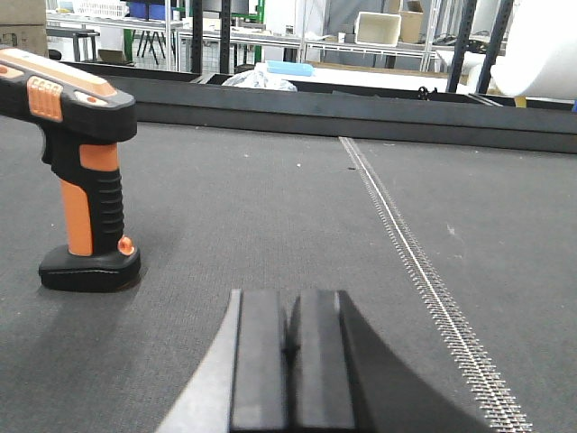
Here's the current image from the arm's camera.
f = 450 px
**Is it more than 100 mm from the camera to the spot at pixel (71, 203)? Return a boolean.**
True

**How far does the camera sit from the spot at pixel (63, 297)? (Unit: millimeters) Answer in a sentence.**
Measured from the camera, the spot at pixel (63, 297) is 366 mm away.

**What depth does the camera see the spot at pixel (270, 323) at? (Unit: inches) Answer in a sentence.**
Seen from the camera, the spot at pixel (270, 323) lies at a depth of 3.9 in.

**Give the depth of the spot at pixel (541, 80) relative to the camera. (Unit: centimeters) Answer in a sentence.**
The distance from the camera to the spot at pixel (541, 80) is 140.5 cm.

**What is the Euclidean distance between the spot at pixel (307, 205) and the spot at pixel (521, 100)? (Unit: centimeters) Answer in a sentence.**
The straight-line distance between the spot at pixel (307, 205) and the spot at pixel (521, 100) is 128.5 cm.

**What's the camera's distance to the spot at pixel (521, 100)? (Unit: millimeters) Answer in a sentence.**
The range from the camera to the spot at pixel (521, 100) is 1547 mm.

